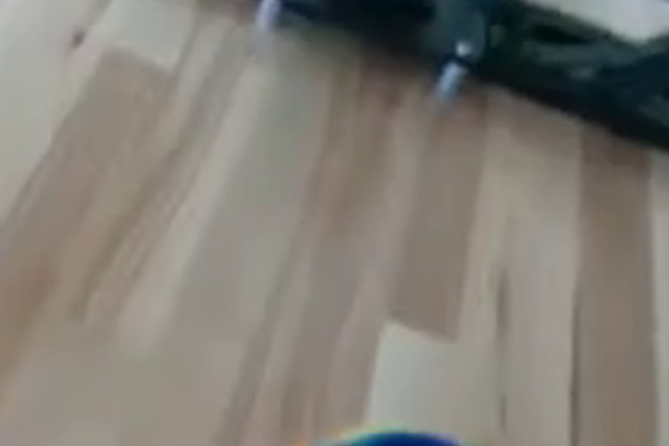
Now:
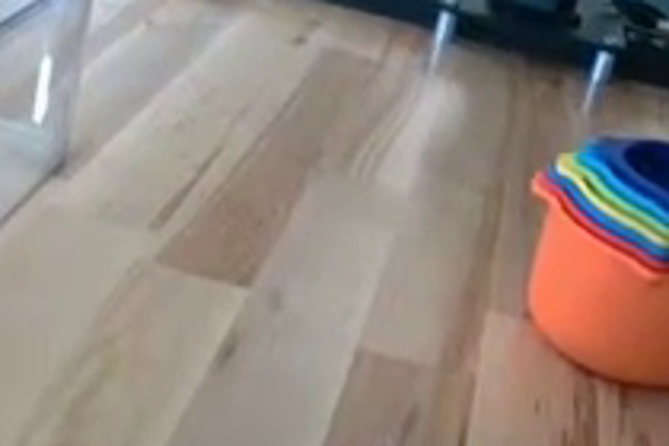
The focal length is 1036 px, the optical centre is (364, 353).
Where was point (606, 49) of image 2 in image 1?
[458, 61]
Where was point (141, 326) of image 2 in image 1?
out of view
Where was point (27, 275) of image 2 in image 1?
out of view
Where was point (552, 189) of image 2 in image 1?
out of view
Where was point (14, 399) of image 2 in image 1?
out of view
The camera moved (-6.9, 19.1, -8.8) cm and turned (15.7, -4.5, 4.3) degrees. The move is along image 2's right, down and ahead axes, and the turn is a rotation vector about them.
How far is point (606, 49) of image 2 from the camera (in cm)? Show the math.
Same point in image 1: (458, 61)
Lens distortion: small
Corrected for the turn = (458, 61) rotated by (-15.7, 4.5, -4.3) degrees = (525, 342)
Shift in y = 342 − 49 = 293 px
Pixels from centre = 342 − 353 = -11 px
Depth = (focal length × move down − pixels from centre × move ahead) ÷ shift = (1036 × 19.1 − (-11) × (-8.8)) ÷ 293 = (19787.6 − 96.8) ÷ 293 = 19690.8 ÷ 293 = 67.2 cm
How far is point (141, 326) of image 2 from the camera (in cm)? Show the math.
Same point in image 1: out of view, so can't triangulate
Estimated depth ≈ 35.5 cm
